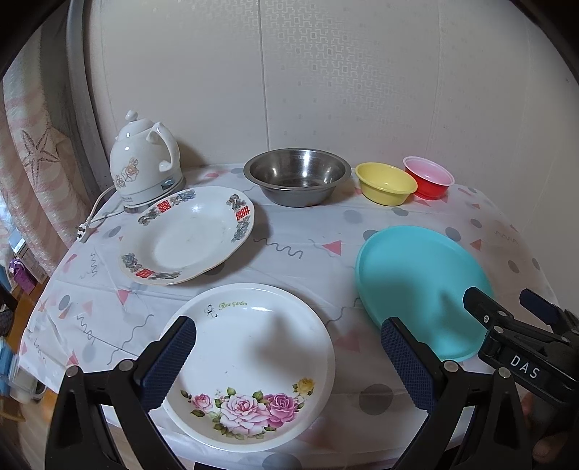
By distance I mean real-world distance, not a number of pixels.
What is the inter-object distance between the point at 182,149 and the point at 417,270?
0.536 metres

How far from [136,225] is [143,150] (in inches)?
5.74

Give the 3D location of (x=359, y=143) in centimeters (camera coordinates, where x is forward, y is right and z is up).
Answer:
(44.5, 16.4, 24.7)

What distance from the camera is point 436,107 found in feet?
1.155

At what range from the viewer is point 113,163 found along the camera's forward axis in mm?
298

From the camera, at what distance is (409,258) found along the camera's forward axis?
0.260 m

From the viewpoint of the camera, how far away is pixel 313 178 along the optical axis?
39.5cm

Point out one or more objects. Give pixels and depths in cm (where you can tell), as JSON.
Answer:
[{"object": "steel bowl", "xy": [297, 177], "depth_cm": 40.1}, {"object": "red bowl", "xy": [429, 177]}, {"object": "ceramic kettle", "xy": [145, 163], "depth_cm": 31.5}, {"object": "rose plate", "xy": [250, 365], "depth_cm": 17.6}, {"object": "yellow bowl", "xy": [385, 183]}, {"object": "table", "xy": [297, 231], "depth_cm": 30.4}]

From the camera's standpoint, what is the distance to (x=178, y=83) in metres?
0.333

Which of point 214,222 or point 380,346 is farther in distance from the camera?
point 214,222

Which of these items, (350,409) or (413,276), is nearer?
(350,409)

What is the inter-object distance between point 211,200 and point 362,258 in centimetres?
23.9

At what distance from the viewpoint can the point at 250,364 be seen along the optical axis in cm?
17.6

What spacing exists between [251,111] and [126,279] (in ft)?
1.305

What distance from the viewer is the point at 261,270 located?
25.7 cm

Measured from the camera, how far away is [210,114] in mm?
398

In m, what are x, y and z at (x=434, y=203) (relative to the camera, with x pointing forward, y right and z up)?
(0.363, 0.290, 0.097)

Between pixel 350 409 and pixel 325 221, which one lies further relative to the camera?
pixel 325 221
